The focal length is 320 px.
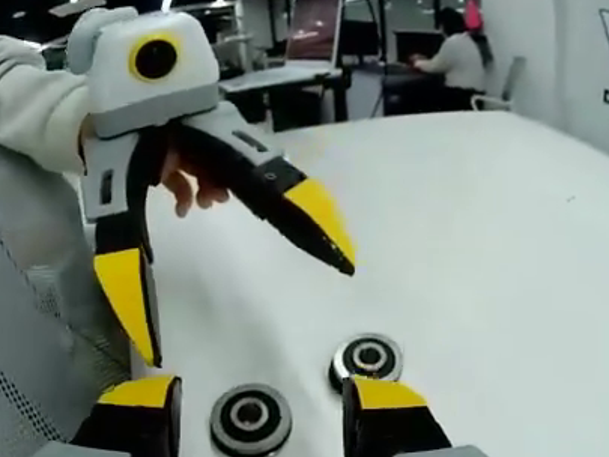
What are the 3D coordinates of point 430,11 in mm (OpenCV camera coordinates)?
(1607, -2544, 2940)

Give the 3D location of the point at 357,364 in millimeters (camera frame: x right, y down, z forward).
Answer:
(31, 76, 165)

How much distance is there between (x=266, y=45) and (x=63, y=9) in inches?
132.70

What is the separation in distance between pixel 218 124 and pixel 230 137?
0.052 feet

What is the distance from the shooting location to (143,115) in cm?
14.9

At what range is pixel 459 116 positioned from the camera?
2.563ft

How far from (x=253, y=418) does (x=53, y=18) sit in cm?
566.1

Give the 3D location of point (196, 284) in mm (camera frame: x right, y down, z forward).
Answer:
(-90, 48, 255)

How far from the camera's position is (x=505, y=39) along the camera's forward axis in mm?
1691

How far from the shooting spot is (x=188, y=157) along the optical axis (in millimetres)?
183

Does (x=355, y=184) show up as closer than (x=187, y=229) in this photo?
No

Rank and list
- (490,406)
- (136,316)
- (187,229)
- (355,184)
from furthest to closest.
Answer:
(355,184) → (187,229) → (490,406) → (136,316)

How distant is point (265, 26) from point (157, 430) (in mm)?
5467

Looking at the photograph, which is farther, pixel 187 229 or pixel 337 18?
pixel 337 18

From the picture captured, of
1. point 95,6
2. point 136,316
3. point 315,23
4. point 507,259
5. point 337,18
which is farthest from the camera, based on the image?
point 95,6

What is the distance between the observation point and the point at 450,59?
1734 millimetres

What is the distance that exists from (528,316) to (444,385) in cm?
10.6

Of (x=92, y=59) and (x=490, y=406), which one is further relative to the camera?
(x=490, y=406)

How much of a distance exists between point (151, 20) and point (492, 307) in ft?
0.995

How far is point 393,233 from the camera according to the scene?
312 mm

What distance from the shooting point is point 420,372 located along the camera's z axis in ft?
0.589

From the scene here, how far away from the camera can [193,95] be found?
0.519ft

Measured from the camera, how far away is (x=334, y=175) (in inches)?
17.24
